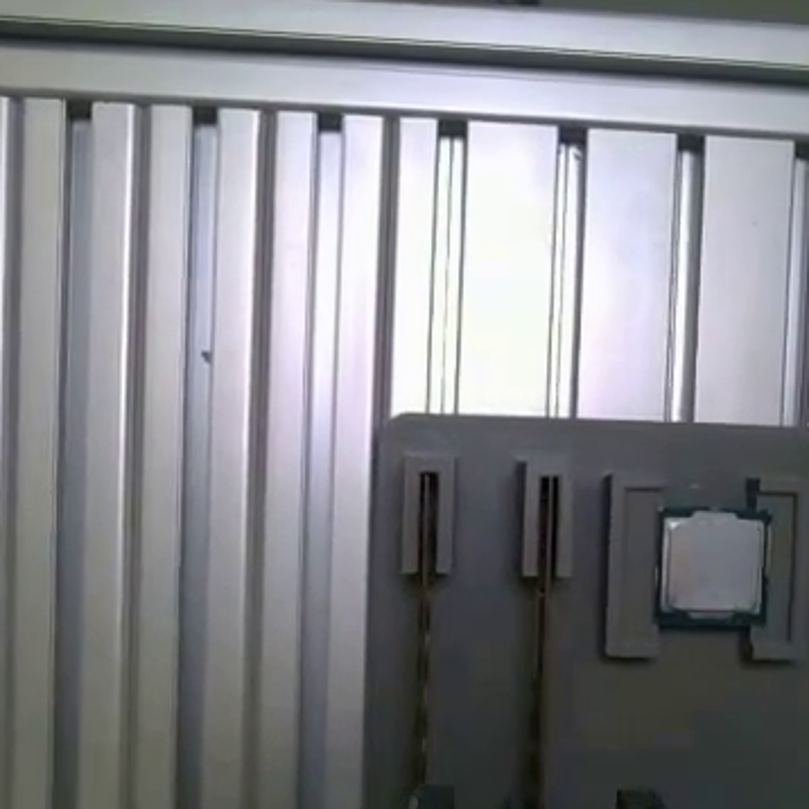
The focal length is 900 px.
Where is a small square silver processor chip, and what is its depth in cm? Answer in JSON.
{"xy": [710, 554], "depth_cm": 27.9}
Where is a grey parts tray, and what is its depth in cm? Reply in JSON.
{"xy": [746, 724], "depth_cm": 29.3}
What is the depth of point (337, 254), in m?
0.289
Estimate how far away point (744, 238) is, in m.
0.294
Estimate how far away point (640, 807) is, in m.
0.144
